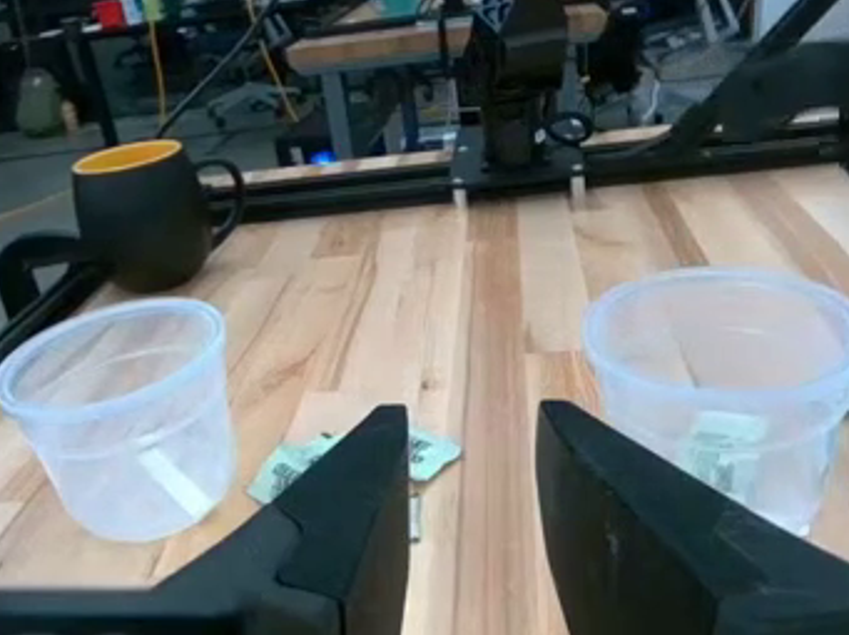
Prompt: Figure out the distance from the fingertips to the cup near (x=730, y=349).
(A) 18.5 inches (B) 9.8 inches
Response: (B) 9.8 inches

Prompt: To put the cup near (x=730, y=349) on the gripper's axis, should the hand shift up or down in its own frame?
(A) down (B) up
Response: (A) down

